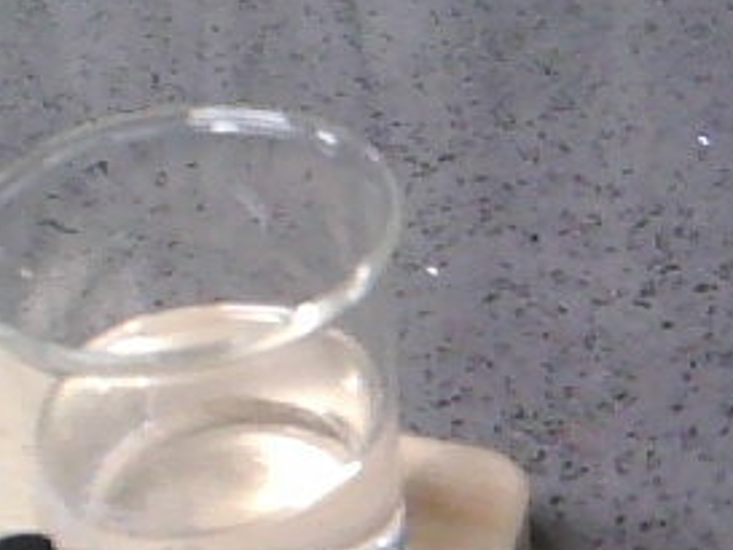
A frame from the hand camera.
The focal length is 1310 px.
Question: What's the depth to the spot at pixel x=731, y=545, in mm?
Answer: About 199 mm from the camera.

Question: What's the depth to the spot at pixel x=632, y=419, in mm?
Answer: About 224 mm from the camera.

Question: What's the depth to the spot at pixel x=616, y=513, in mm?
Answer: About 206 mm from the camera.

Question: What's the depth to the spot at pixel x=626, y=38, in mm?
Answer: About 352 mm from the camera.

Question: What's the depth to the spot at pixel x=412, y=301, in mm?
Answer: About 256 mm from the camera.

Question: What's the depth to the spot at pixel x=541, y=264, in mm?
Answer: About 264 mm from the camera.

